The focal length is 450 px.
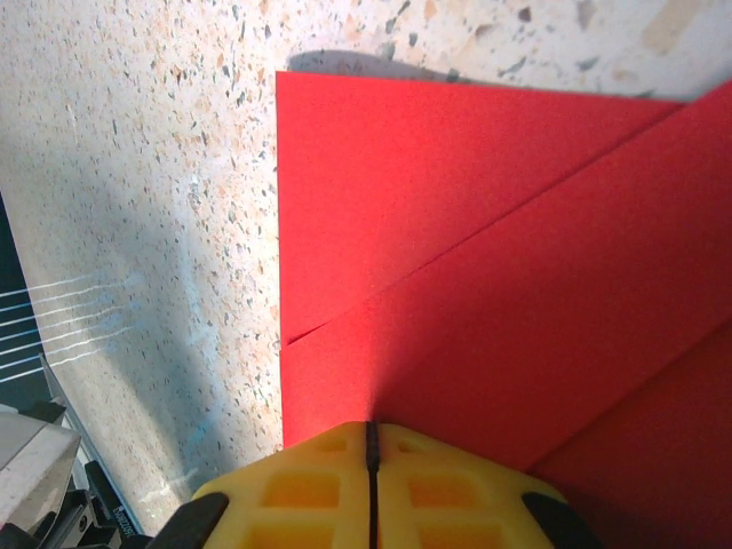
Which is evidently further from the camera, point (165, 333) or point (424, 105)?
point (165, 333)

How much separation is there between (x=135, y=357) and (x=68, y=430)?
0.10 m

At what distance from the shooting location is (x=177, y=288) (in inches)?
6.23

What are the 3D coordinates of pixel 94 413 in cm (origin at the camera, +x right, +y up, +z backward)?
(-22.9, -11.3, -37.2)

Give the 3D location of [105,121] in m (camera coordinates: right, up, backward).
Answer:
(-0.101, 0.061, -0.171)

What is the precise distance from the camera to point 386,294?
80mm

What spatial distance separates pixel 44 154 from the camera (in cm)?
26.4

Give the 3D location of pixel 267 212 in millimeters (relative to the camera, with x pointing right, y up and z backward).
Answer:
(-23, 16, -104)

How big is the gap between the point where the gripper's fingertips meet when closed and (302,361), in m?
0.03

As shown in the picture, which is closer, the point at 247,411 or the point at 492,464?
the point at 492,464

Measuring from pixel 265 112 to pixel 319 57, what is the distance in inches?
0.82

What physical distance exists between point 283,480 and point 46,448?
0.10m

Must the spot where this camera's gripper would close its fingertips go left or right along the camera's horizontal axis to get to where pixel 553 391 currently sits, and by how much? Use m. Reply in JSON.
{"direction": "right", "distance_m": 0.024}

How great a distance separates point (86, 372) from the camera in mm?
348

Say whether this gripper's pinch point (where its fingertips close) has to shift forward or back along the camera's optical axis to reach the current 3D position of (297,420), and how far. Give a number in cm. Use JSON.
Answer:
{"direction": "forward", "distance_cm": 2.2}

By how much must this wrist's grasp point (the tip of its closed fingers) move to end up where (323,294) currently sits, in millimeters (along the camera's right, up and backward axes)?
(-11, 31, -1)

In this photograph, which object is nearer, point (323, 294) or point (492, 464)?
point (492, 464)

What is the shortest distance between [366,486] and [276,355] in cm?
6.0

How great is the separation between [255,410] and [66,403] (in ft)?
1.59

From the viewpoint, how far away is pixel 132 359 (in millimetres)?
231

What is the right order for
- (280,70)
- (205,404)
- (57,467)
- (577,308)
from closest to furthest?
(577,308) → (280,70) → (57,467) → (205,404)

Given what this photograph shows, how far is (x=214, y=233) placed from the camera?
127mm

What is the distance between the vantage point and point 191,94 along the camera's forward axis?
0.12 meters

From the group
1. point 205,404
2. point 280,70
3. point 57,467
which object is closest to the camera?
point 280,70

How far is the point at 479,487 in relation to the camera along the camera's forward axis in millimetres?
64

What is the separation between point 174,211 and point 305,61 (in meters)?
0.08

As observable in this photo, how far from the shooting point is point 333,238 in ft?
0.28
